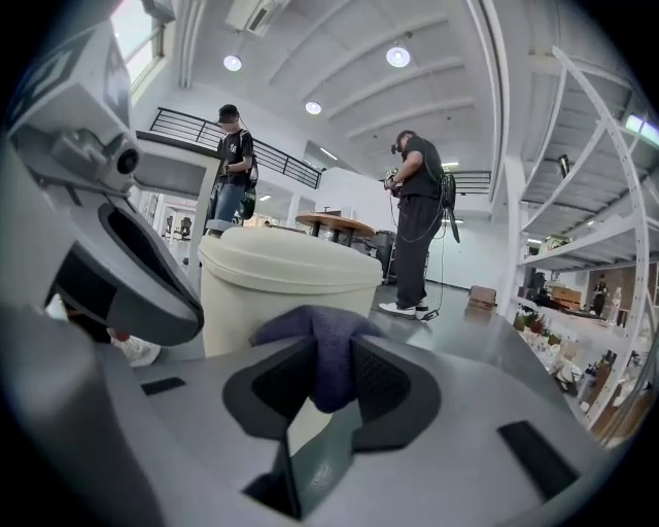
### If you stretched a string from the spot at (282, 116) straight to the spot at (352, 381), how long would it be?
692 cm.

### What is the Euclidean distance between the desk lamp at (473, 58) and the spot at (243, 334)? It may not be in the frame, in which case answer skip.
skip

### Compute the depth of the cloth in camera coordinates. It may not be in the frame, in which case answer skip.
10 cm.

### Estimate the distance from the camera to the bin. It may not be in the frame, in which case answer skip.
11 cm.

